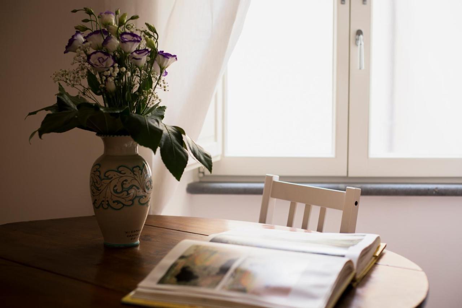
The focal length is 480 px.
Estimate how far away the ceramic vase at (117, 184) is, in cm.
101.0
